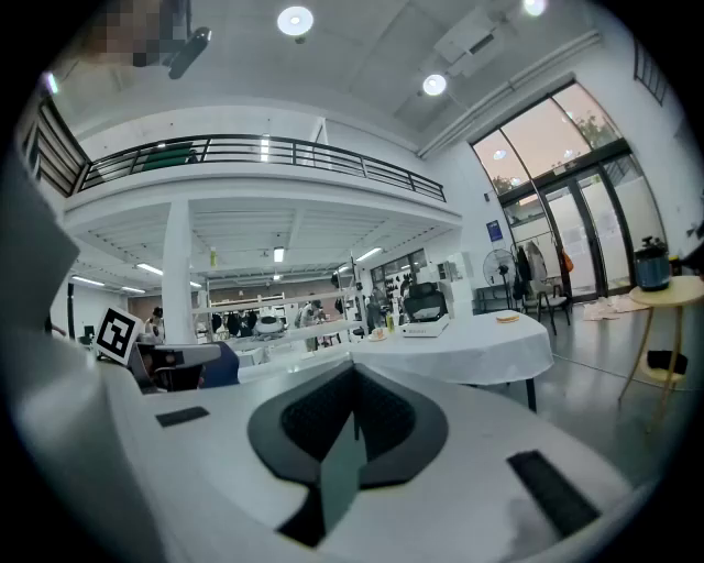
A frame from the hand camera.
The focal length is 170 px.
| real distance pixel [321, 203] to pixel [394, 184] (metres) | 1.88 |
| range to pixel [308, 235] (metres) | 3.82 |
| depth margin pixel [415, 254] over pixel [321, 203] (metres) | 3.31 |
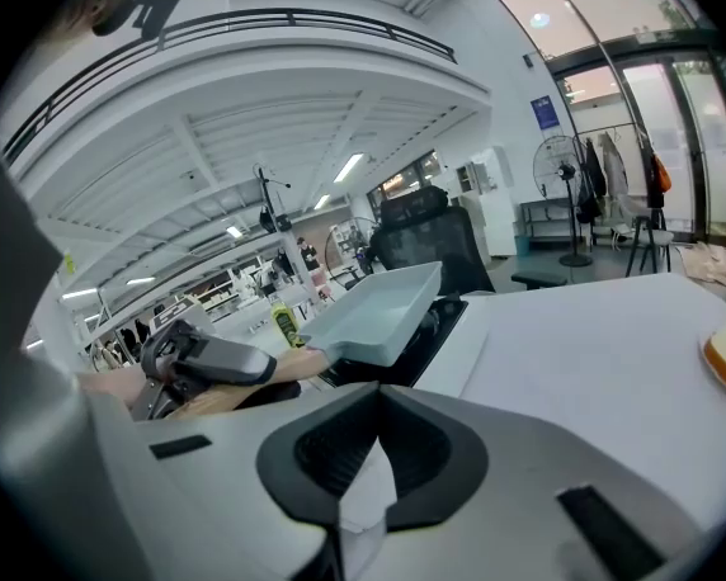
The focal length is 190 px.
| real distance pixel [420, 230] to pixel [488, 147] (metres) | 3.05 |
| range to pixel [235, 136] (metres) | 1.71 |
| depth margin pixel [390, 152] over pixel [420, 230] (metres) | 3.13 |
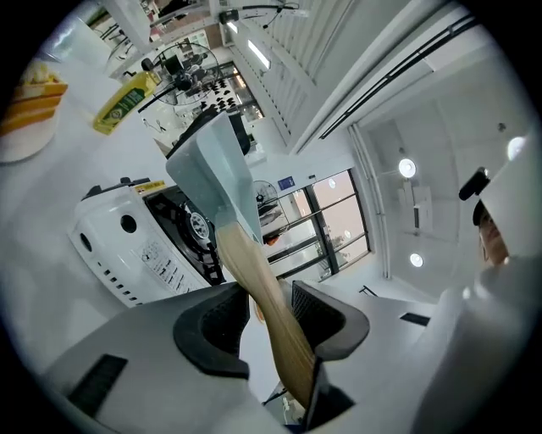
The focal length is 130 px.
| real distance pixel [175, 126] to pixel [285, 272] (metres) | 5.78 |
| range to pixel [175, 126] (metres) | 2.61 |
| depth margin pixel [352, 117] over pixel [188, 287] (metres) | 2.58 |
